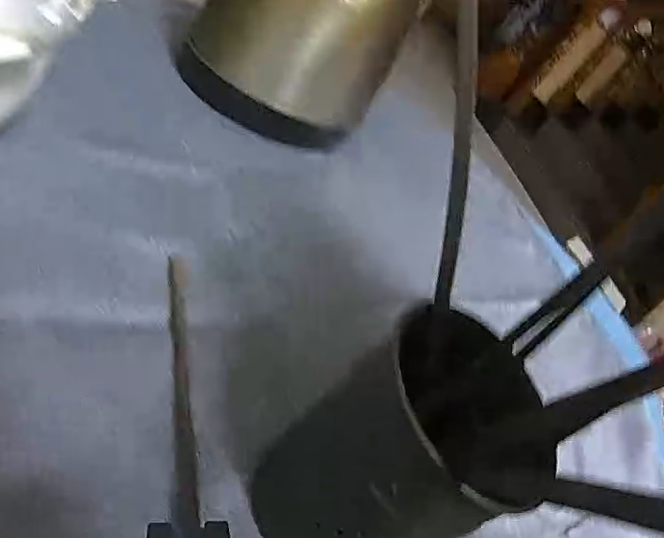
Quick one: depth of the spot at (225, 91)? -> I'd estimate 415 millimeters.
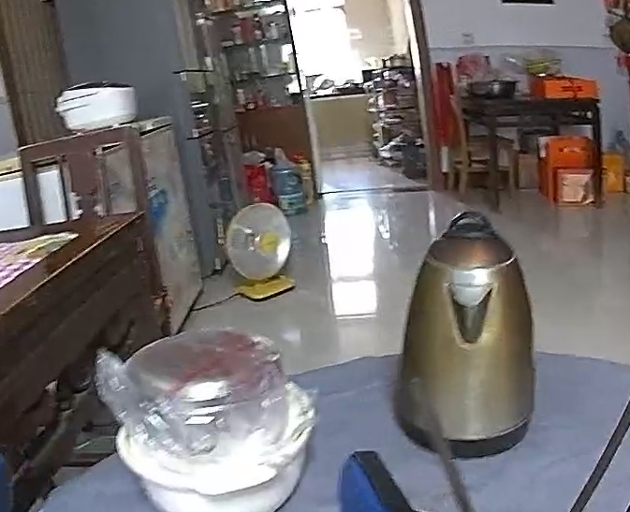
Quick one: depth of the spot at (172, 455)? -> I'd estimate 445 millimeters.
